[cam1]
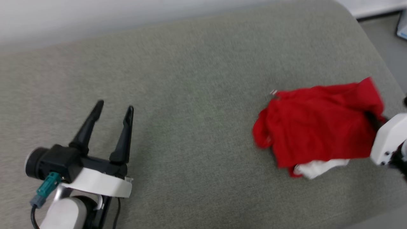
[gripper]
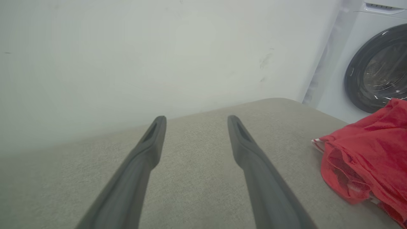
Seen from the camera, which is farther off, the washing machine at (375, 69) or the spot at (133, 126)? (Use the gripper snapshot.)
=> The washing machine at (375, 69)
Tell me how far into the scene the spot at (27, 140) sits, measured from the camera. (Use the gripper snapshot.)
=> 0.390 meters
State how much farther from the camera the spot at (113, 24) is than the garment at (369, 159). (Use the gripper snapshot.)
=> 0.149 meters
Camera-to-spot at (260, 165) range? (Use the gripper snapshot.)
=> 0.068 meters
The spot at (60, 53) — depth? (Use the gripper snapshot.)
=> 0.357 meters
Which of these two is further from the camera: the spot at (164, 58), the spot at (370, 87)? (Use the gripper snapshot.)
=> The spot at (370, 87)
